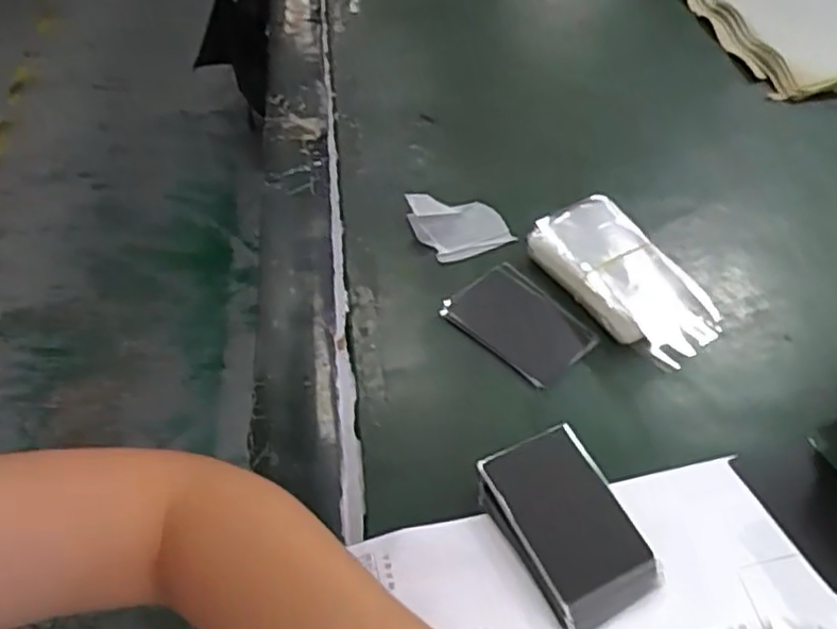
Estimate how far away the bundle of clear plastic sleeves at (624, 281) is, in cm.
49.5
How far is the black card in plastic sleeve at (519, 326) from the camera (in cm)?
49.2
